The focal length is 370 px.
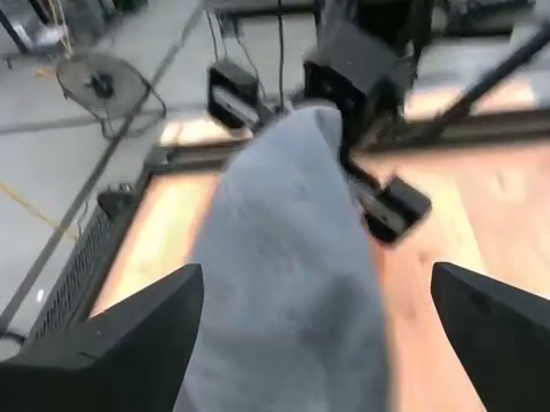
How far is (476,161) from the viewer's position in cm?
59.3

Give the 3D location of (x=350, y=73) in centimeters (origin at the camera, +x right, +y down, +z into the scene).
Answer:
(4.4, -7.7, 21.6)

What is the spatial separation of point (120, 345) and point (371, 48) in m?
0.21

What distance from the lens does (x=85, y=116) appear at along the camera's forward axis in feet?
9.70

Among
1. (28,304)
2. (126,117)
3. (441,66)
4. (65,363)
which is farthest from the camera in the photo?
(126,117)

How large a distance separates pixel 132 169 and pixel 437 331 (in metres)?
2.21

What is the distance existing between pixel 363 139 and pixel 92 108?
2.72 m

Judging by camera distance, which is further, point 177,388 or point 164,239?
point 164,239

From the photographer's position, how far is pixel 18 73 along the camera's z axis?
3.93 meters

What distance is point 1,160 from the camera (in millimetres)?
2717

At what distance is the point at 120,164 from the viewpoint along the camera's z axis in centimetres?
239.2

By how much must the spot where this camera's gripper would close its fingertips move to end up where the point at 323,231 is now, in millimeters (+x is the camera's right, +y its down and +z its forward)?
(9, -9, 47)

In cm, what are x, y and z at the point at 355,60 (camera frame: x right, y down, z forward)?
(4.8, -8.6, 21.8)

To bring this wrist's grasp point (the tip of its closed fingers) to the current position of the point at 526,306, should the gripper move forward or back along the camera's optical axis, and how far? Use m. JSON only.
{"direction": "back", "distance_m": 0.036}

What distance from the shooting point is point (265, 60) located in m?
3.00

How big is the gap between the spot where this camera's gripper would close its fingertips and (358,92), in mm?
142

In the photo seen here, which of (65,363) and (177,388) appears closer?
(65,363)

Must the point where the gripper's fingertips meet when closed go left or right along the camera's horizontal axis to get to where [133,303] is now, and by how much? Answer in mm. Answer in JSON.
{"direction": "left", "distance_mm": 42}

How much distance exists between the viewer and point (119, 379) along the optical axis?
0.208ft

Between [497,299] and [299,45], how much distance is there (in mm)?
3238

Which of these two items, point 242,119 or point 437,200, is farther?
point 437,200

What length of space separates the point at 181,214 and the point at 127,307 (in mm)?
572

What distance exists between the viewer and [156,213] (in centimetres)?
65.0

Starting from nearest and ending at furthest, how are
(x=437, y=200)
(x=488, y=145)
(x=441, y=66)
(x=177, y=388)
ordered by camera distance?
(x=177, y=388) < (x=437, y=200) < (x=488, y=145) < (x=441, y=66)

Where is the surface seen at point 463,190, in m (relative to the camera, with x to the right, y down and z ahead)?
(0.285, -0.023, 0.556)

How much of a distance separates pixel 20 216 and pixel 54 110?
134.6 cm

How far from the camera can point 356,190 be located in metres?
0.25
